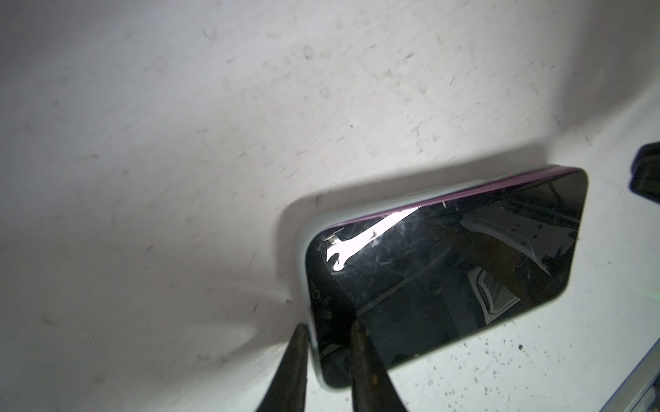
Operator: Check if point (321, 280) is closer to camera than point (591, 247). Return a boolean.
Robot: True
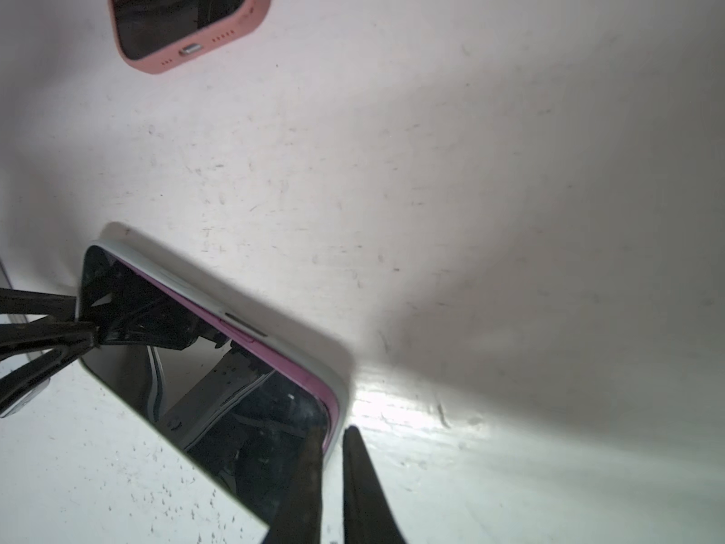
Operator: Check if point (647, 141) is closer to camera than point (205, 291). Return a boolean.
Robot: True
